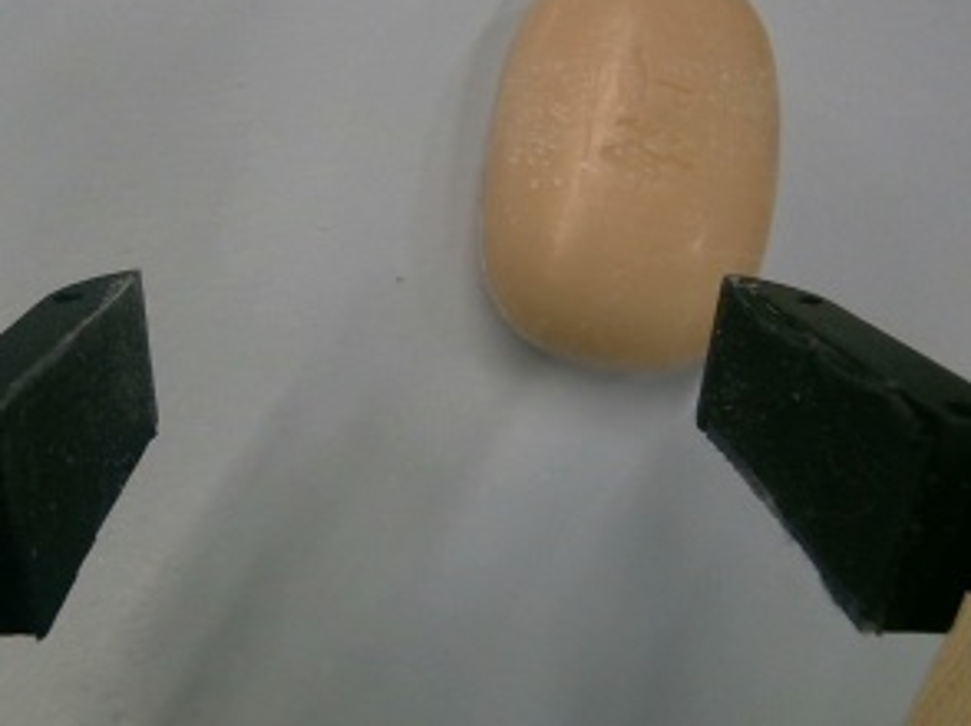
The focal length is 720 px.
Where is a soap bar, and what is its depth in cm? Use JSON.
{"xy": [632, 123], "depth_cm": 13.5}
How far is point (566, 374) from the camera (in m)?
0.153
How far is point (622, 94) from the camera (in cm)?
13.6
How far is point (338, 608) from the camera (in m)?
0.141
